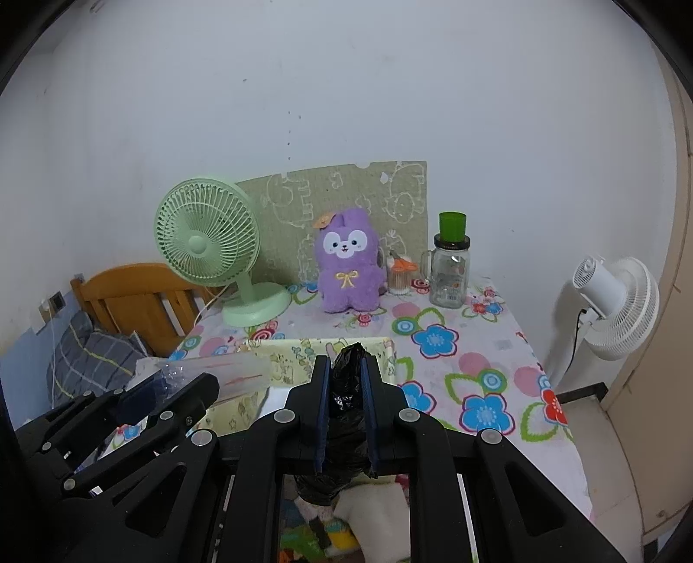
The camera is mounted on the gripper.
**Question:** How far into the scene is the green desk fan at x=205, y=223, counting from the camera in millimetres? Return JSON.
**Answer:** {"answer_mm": 398}

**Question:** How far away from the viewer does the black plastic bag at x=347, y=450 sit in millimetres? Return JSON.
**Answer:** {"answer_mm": 121}

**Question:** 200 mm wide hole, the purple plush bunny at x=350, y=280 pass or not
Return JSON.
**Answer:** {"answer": true}

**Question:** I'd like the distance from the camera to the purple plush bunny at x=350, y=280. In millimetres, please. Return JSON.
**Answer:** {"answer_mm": 530}

